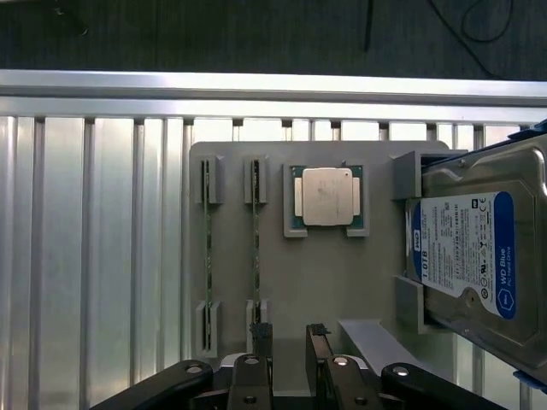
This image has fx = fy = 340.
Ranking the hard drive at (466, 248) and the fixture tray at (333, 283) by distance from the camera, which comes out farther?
That would be the fixture tray.
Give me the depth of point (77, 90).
Somewhere near 0.270 m.
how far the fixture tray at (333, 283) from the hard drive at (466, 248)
~0.106 m
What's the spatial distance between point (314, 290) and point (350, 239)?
Looks like 0.049 m.
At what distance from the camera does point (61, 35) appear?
1.098 m from the camera.
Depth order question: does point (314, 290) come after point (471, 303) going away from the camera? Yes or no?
yes
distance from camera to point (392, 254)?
Around 0.265 m.
